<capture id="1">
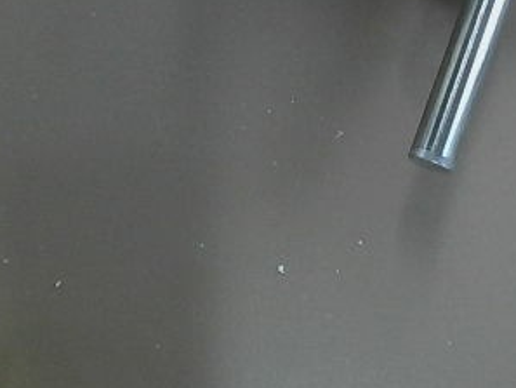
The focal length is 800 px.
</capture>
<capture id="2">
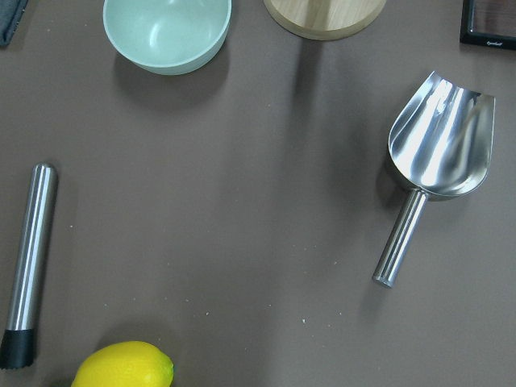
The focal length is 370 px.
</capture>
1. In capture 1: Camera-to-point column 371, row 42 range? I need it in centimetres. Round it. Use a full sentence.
Point column 371, row 42 sits 36 cm from the camera.
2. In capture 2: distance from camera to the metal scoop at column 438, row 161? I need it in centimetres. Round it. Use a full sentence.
The metal scoop at column 438, row 161 is at a depth of 37 cm.
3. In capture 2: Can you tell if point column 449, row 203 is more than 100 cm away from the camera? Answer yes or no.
no
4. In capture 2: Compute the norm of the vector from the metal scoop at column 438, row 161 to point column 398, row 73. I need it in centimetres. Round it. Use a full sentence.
Going straight from the metal scoop at column 438, row 161 to point column 398, row 73 covers 11 cm.
